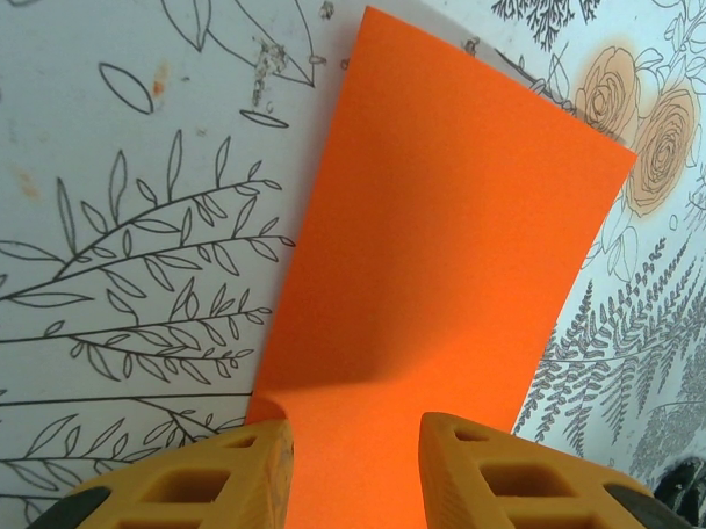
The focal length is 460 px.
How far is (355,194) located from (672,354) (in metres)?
0.212

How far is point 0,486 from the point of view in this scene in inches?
2.54

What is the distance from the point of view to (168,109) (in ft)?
0.198

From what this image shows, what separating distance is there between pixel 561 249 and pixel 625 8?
0.195 ft

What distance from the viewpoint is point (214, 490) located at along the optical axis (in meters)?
0.072

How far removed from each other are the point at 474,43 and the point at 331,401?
7.6 centimetres

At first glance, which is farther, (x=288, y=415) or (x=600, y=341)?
(x=600, y=341)

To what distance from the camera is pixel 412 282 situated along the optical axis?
9.6 centimetres

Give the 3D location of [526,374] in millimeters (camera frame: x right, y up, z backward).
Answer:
(53, -34, -140)

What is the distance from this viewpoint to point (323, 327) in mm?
88

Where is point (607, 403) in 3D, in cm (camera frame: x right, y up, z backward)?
(10.7, -5.8, -19.1)

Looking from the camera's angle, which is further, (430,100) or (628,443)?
(628,443)

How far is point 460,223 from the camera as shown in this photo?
3.86 inches

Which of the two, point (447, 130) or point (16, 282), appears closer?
point (16, 282)

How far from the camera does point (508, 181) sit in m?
0.102

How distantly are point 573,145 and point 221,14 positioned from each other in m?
0.088

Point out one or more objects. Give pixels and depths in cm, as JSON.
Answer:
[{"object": "paper", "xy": [442, 245], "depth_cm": 9.7}]

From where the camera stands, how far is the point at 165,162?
6.3 centimetres
